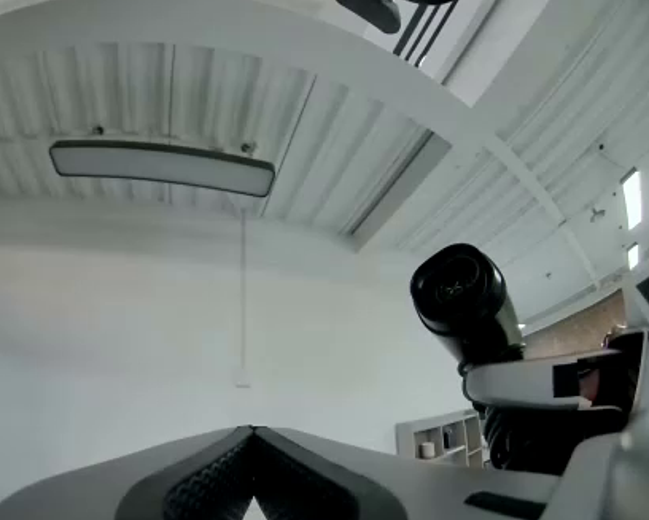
**distance from camera to the hair dryer at (465, 302)?**
Approximately 0.147 metres.

**How far does the camera sit from the point at (244, 191)?**
Approximately 1.215 metres.

**Would you say the point at (124, 415) is behind the point at (376, 345), depth-wise, from the camera's view?**
No.

